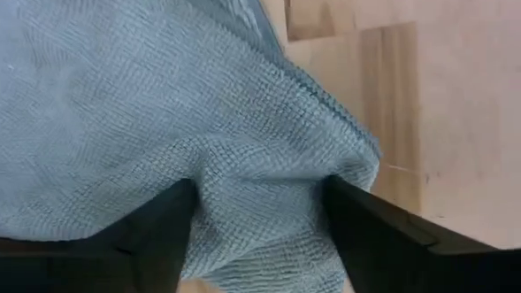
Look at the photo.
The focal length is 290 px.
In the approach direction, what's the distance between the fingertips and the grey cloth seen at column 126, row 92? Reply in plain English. Moving straight along its axis, the tool tip reaches the level of the grey cloth seen at column 126, row 92 after 0.6 inches.
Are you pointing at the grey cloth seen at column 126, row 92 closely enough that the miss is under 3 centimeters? No
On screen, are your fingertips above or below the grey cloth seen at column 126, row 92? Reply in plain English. In the image, the fingertips are below the grey cloth seen at column 126, row 92.
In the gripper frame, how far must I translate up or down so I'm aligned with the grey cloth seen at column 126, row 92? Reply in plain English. In the tool frame, the vertical correction needed to align with the grey cloth seen at column 126, row 92 is 1.4 inches up.
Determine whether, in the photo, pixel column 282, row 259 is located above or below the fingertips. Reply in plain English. Pixel column 282, row 259 appears below the fingertips in the photo.
